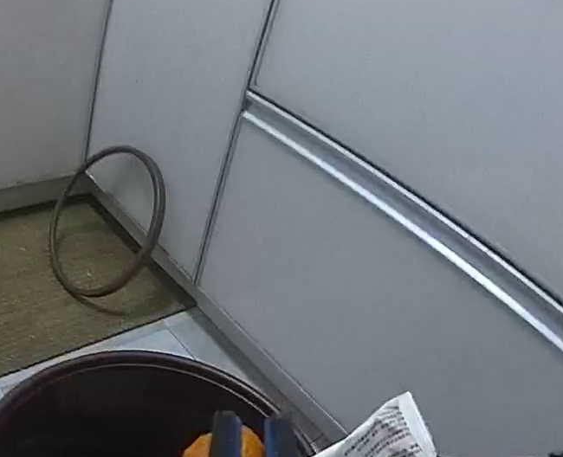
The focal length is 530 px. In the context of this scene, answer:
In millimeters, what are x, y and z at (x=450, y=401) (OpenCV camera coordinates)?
(184, 181, 532)

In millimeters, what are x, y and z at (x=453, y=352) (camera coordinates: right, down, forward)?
(179, 124, 520)

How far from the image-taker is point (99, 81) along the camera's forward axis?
3.002ft

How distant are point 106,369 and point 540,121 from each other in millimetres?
417

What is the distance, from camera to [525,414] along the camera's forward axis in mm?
468

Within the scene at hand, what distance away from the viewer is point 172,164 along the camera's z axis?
80.4 cm

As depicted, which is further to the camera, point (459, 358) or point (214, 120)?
point (214, 120)

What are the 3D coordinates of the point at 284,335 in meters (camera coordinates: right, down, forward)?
(0.004, 0.142, 0.701)

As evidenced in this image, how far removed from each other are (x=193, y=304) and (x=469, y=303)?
1.747ft

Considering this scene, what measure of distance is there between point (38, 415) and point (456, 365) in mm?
402

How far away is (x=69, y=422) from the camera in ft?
1.27

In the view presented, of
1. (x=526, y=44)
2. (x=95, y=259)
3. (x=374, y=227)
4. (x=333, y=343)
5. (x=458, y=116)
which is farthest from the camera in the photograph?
(x=95, y=259)

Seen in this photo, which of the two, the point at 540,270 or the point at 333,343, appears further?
the point at 333,343

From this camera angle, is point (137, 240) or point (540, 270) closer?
point (540, 270)

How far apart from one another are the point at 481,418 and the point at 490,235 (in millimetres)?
193

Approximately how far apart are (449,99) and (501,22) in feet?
0.30

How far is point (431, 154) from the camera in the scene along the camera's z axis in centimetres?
50.5

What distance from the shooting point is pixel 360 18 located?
1.736 feet

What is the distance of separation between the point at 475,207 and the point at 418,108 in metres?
0.11

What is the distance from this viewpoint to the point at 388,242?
1.830 feet

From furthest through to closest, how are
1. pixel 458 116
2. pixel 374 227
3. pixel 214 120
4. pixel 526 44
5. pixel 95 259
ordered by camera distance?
pixel 95 259, pixel 214 120, pixel 374 227, pixel 458 116, pixel 526 44

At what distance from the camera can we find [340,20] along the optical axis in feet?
1.79

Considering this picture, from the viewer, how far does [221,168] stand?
2.382 ft
